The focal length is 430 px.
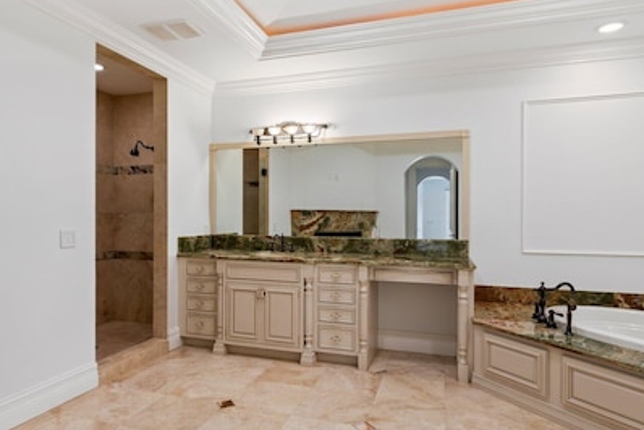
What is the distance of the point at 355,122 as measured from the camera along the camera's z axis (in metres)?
4.04

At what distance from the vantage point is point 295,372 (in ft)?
11.1

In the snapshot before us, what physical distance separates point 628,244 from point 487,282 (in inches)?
41.1

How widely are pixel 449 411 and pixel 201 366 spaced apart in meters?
1.89

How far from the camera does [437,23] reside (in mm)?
3135

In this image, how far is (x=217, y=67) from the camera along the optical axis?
12.6 feet

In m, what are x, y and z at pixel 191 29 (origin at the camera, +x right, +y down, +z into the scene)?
(-0.94, -1.32, 3.05)

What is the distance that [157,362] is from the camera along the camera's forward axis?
3465 millimetres

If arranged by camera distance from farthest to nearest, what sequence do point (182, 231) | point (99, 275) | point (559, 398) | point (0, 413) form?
point (99, 275)
point (182, 231)
point (559, 398)
point (0, 413)

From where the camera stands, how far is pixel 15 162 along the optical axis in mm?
2363

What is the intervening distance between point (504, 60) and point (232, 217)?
2.81 meters

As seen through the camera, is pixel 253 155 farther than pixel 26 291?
Yes

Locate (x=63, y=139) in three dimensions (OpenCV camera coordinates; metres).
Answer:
(-1.65, -0.48, 2.68)

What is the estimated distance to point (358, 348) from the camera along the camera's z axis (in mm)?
3485

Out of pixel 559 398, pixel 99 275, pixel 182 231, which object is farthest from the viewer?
pixel 99 275

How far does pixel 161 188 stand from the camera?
12.2 ft

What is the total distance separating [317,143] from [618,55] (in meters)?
2.44

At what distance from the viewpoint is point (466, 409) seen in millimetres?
2806

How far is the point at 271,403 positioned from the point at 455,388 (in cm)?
132

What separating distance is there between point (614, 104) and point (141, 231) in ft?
14.7

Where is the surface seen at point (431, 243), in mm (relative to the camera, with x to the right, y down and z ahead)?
(945, 251, 3873)

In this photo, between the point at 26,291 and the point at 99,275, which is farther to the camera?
the point at 99,275

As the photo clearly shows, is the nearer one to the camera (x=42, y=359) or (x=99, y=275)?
(x=42, y=359)
